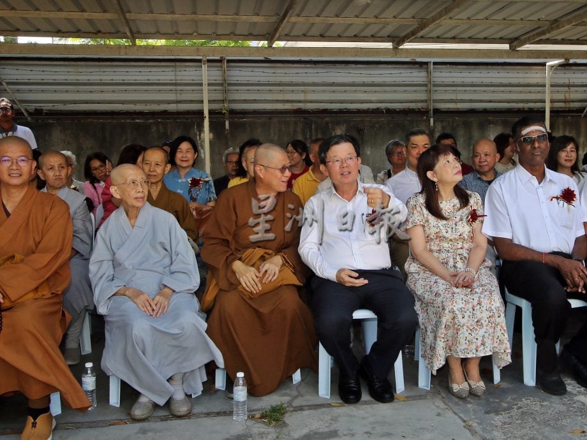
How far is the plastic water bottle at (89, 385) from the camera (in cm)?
349.8
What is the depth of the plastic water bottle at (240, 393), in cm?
339.6
